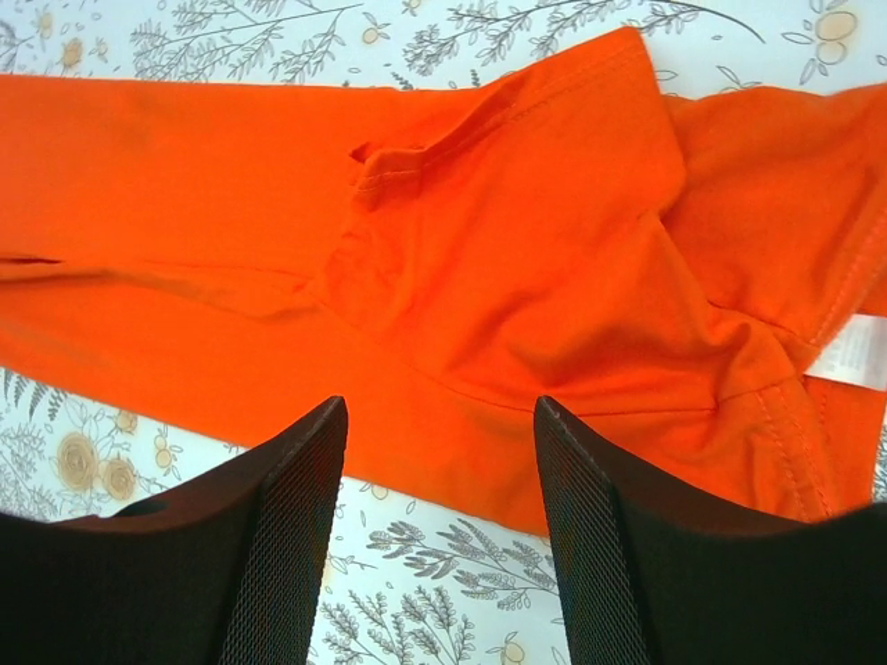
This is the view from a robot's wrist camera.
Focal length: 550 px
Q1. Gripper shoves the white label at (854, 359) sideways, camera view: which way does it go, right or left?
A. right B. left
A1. A

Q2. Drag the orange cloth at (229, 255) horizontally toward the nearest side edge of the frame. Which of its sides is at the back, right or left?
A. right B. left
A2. A

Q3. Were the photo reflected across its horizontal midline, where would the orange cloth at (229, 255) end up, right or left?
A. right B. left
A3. B

